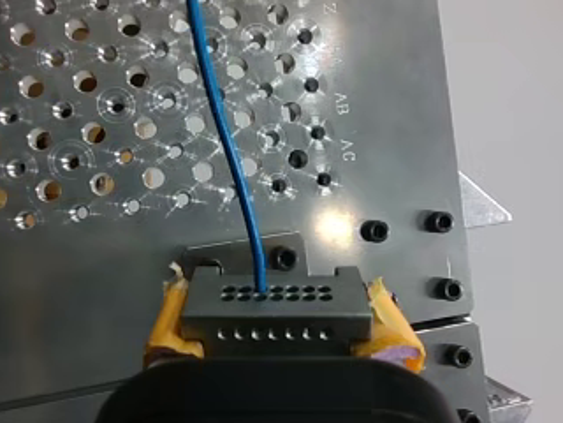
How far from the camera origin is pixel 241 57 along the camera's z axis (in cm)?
22.0

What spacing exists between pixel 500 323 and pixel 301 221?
13.0 cm

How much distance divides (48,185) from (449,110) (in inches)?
6.80

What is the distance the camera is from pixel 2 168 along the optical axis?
0.202m

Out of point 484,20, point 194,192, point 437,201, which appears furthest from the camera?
point 484,20

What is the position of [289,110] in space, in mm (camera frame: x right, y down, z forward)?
(3, -43, 225)

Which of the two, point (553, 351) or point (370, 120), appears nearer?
point (370, 120)

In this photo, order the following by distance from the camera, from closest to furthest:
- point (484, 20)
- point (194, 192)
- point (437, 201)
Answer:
1. point (194, 192)
2. point (437, 201)
3. point (484, 20)

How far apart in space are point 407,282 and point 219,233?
8.6cm

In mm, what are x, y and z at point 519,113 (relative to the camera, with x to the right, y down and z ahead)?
(123, -50, 279)

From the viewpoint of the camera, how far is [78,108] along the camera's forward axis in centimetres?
20.7

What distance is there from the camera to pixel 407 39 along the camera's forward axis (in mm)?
235

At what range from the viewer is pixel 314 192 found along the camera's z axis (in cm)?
22.7

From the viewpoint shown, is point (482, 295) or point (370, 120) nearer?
point (370, 120)

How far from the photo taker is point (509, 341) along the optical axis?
0.921 ft

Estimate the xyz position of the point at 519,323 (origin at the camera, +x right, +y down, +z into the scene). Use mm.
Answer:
(125, 59, 281)

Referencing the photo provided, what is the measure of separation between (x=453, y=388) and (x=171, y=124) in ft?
0.553

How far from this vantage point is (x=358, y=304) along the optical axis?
11.6 cm

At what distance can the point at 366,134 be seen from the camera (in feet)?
0.759

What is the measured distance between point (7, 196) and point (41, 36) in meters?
0.063

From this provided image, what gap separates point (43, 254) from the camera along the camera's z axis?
8.04 inches

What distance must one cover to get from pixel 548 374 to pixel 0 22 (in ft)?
1.012

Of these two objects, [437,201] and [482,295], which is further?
[482,295]
